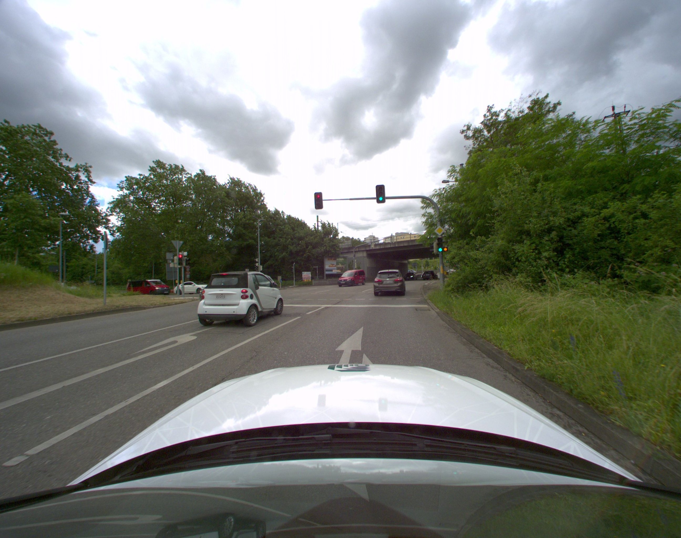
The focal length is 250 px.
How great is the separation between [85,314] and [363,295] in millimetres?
12228

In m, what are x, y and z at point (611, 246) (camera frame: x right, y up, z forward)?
(7.15, 0.56, 6.84)

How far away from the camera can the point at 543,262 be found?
271 inches

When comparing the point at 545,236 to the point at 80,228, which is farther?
the point at 80,228

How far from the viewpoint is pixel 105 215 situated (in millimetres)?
29201

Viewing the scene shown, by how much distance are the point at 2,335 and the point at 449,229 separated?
16166 mm

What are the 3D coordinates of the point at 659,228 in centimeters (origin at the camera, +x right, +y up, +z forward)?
(644, 79, 523)

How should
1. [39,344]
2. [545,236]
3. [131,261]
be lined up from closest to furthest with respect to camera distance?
[39,344] < [545,236] < [131,261]

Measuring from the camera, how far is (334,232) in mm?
43124

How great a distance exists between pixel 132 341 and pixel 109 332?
5.29ft

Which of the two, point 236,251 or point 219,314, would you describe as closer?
point 219,314

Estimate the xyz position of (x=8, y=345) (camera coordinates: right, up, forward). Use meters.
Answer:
(-7.12, -1.64, 5.39)

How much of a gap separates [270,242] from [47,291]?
30.1 m

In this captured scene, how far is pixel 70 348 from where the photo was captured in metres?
5.18

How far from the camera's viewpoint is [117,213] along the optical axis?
121ft

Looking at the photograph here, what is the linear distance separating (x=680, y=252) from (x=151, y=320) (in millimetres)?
13367

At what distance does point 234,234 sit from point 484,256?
44699 millimetres

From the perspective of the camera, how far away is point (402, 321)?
7.45 metres

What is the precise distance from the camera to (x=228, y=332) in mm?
6424

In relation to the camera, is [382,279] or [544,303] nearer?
[544,303]

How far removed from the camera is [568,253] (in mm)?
7152

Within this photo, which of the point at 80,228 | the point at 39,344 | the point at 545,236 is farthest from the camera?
the point at 80,228

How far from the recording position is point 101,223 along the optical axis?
91.1 ft
